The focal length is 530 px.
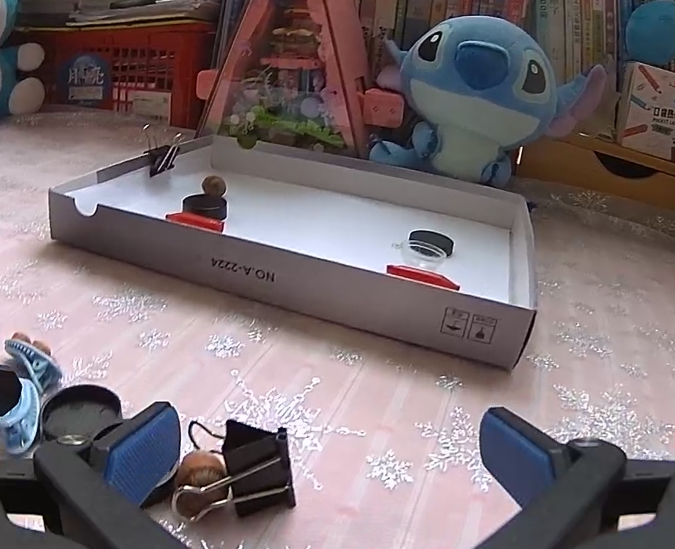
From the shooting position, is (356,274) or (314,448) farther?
(356,274)

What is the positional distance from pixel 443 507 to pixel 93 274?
0.23m

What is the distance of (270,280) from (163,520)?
0.480ft

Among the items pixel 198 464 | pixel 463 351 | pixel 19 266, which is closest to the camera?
pixel 198 464

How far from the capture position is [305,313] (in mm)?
282

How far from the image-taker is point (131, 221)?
11.53 inches

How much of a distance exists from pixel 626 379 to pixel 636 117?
36.0 centimetres

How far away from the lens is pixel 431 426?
22.1cm

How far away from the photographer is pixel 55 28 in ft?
1.99

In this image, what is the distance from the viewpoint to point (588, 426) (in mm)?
229

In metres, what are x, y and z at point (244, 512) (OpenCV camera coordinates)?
(-0.030, 0.078, 0.165)

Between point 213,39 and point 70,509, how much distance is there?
0.64 metres

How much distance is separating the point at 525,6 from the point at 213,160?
1.189ft

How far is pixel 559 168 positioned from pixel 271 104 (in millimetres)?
306

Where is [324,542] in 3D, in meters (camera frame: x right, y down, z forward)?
(-0.004, 0.088, 0.163)

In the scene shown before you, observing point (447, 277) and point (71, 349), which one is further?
point (447, 277)

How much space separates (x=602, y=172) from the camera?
0.52 meters

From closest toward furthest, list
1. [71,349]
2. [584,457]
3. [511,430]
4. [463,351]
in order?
[584,457] → [511,430] → [71,349] → [463,351]

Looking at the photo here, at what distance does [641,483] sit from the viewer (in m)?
0.08

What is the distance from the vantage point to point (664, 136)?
494 millimetres

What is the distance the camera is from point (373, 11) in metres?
0.57

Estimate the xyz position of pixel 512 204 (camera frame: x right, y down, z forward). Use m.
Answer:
(0.150, -0.060, 0.446)

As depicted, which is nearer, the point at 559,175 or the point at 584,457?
the point at 584,457
